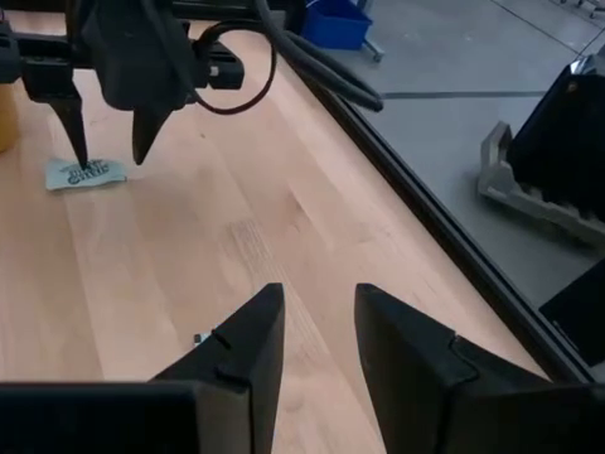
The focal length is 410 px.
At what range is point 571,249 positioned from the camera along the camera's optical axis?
1.992m

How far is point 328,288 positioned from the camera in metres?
0.317

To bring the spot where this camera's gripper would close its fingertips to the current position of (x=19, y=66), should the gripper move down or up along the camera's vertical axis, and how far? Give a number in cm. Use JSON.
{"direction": "up", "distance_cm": 11.1}

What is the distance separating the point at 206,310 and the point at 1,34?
8.11 inches

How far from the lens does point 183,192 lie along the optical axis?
1.113ft

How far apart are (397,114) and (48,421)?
2.528 meters

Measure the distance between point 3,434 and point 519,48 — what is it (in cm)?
467.9

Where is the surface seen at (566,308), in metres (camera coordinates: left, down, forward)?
(-0.951, 0.294, 1.525)

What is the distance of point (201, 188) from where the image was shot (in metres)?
0.348

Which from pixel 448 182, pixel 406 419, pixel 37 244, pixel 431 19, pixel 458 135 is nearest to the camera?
pixel 406 419

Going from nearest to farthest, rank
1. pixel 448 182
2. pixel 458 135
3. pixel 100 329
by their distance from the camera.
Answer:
1. pixel 100 329
2. pixel 448 182
3. pixel 458 135

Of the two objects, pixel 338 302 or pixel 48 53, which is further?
pixel 338 302

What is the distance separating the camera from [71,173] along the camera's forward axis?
1.042ft

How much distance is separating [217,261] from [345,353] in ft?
0.373

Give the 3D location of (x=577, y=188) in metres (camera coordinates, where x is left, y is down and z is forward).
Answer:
(-1.309, -0.182, 2.022)

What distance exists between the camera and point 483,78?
3.151m

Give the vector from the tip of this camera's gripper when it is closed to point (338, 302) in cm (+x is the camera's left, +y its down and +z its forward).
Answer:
(-2.3, 3.7, 20.1)

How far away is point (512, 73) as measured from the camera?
340.4 cm

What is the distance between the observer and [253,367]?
0.062m

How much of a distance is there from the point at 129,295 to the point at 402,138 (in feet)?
7.056

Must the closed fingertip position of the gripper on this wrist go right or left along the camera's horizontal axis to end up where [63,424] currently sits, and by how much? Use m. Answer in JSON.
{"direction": "left", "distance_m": 0.025}

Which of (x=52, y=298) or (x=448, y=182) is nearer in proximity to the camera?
(x=52, y=298)

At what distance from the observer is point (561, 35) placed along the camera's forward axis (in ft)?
13.971

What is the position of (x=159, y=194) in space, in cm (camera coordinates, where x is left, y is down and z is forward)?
(11.8, -2.6, 33.1)

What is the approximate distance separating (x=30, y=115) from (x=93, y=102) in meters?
0.057

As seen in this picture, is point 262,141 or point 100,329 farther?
point 262,141

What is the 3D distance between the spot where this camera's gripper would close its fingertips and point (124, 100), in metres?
0.176
